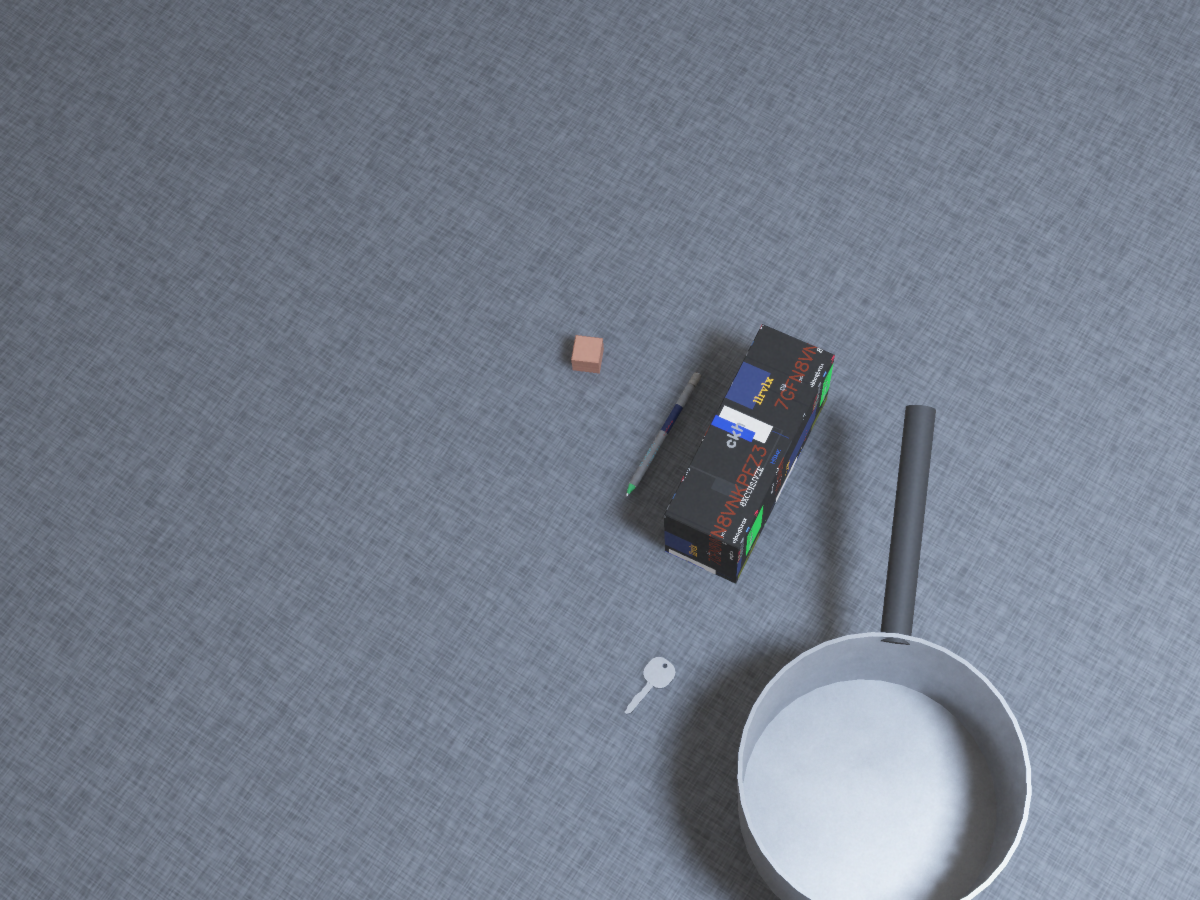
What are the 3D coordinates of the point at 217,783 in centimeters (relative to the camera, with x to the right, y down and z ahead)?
(-29.1, 25.4, 136.4)

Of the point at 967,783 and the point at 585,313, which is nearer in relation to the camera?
the point at 967,783

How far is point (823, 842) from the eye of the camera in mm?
1322

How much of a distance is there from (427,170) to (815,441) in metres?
0.414

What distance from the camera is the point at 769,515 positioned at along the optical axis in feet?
4.659

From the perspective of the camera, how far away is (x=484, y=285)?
1.509 m

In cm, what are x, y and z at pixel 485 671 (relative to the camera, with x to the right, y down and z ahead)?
(-8.9, 17.1, 138.6)

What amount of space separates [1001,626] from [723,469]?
251mm

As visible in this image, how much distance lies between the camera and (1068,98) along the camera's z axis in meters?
1.549

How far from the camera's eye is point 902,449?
4.250 feet

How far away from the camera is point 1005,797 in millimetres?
1293

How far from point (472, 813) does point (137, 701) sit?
0.278 meters

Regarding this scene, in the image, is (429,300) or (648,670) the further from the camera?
(429,300)

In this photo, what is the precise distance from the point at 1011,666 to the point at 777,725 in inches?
7.29

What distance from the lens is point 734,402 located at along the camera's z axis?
1.364m

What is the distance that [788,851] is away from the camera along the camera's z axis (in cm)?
132.1
